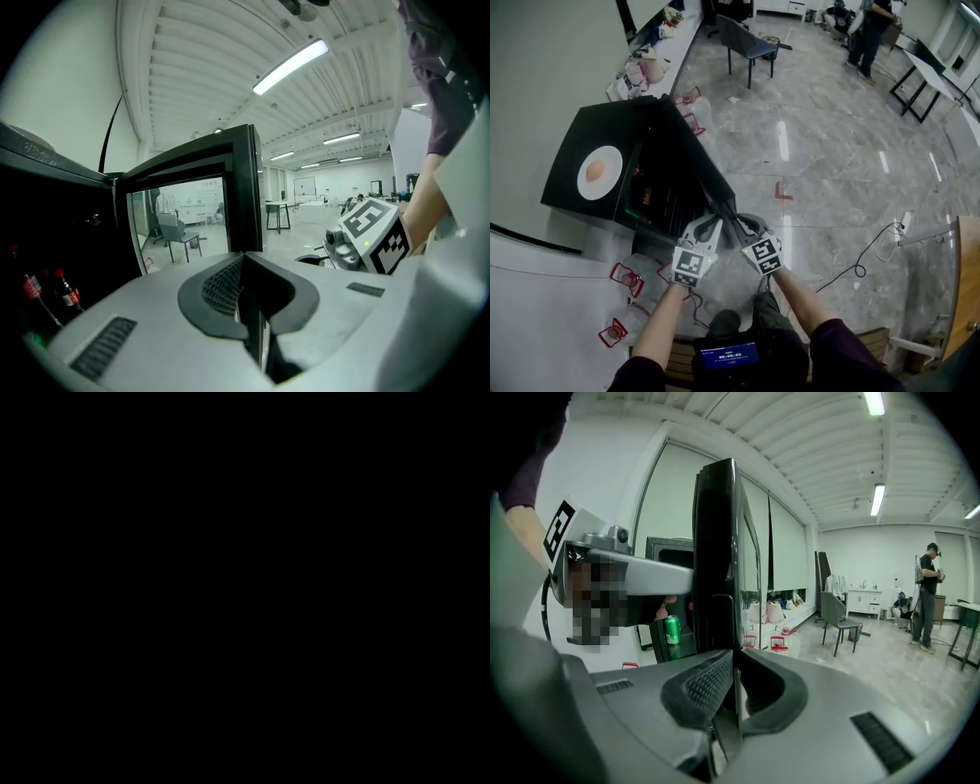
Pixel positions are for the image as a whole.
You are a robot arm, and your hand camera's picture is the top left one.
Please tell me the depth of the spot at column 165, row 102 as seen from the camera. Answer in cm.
162.1 cm
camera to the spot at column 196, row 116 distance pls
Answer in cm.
226.2 cm
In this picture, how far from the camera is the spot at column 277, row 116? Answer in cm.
244.9 cm
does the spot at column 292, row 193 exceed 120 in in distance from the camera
yes
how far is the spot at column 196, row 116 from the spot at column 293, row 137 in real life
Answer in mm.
2781 mm
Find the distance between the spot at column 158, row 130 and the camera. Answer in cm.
244.5 cm
